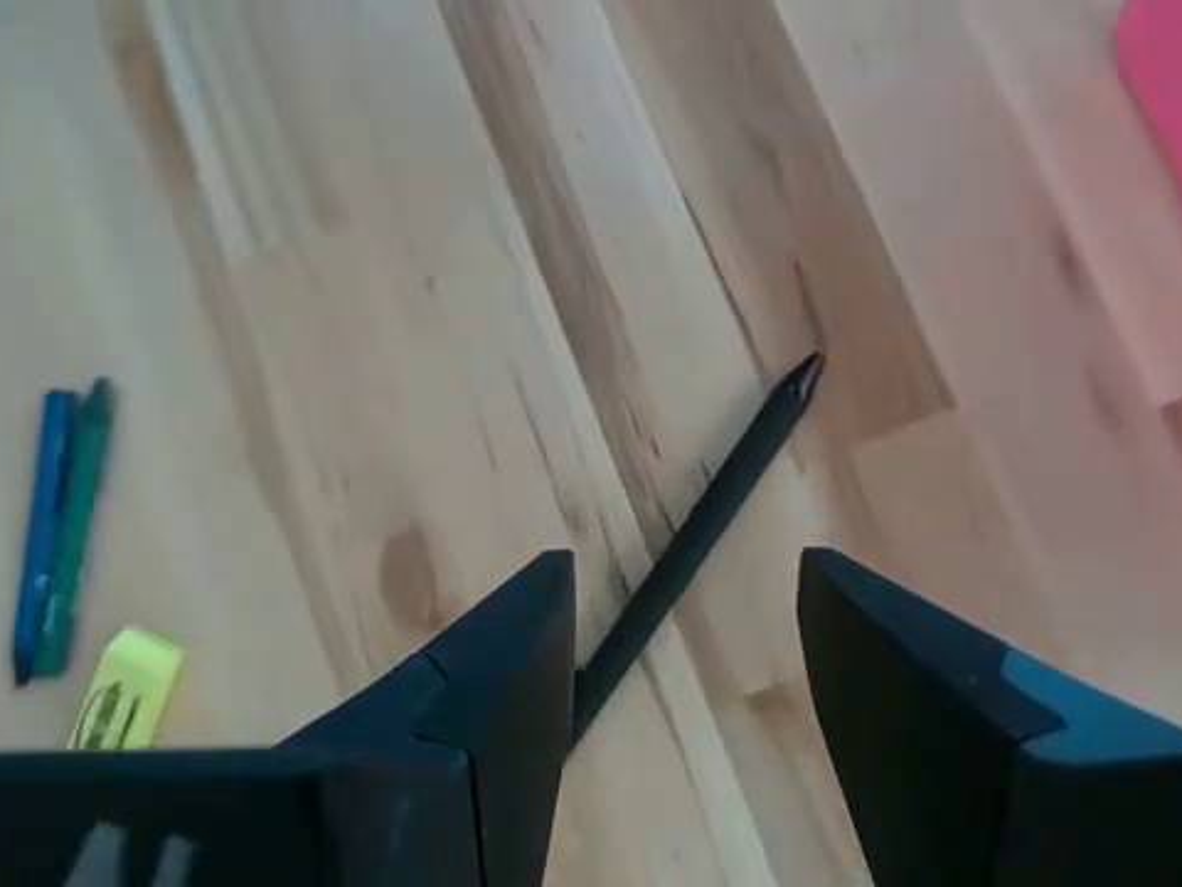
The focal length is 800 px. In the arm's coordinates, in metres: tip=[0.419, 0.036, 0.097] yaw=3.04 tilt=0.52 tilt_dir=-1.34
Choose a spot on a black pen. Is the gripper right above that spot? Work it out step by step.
Black pen: at (710, 523)
Spot straight below the gripper: (735, 566)
Error right in the picture ≈ -0.006 m
Error up in the picture ≈ 0.011 m
Picture right, in the arm's axes = (cos(yaw), sin(yaw)) = (cos(3.04), sin(3.04)) = (-0.995, 0.101)
Picture up, in the arm's axes = (-sin(yaw), cos(yaw)) = (-0.101, -0.995)
Move = error right × picture right + error up × picture up = -0.006 × (-0.995, 0.101) + 0.011 × (-0.101, -0.995) = (0.005, -0.012) m
Target = tip + move = (0.419, 0.036) + (0.005, -0.012) = (0.424, 0.024) m
Distance to move = √(0.005² + (-0.012)²) = 0.013 m
Lined up (within 0.02 m)? 0.013 < 0.02, so yes
